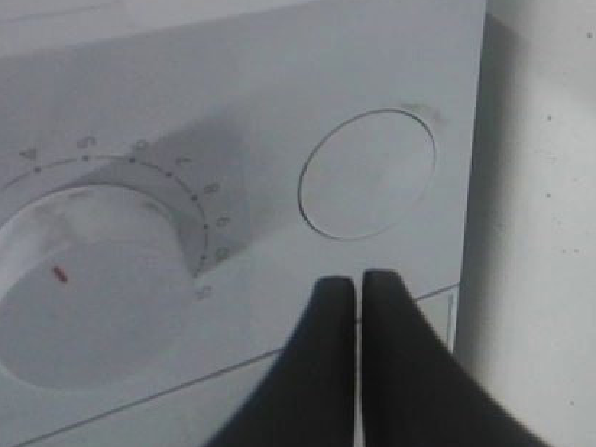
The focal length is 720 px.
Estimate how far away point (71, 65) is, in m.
0.127
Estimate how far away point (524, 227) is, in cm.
19.4
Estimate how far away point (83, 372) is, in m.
0.139
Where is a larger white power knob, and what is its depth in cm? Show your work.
Position in the image: (87, 279)
Edges: (78, 186), (97, 385)
Span in pixels = √((97 - 78)² + (385 - 186)²) = 200 px
Real span ≈ 3.9 cm
Depth = focal length × real span / span in pixels = 720 × 3.9 / 200 = 14.0 cm
